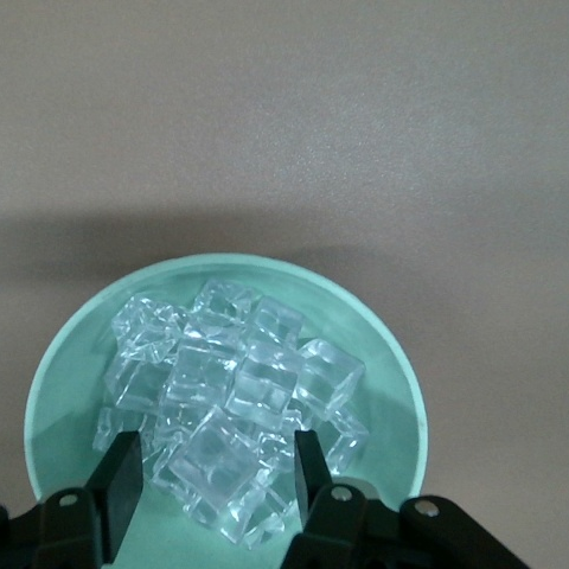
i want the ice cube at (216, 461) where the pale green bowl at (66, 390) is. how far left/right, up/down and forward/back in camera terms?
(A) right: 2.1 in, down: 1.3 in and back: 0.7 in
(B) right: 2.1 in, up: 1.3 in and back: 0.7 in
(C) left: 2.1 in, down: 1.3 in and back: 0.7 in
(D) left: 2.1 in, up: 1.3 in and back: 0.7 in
(D)

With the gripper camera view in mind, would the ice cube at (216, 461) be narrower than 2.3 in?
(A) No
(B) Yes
(B)

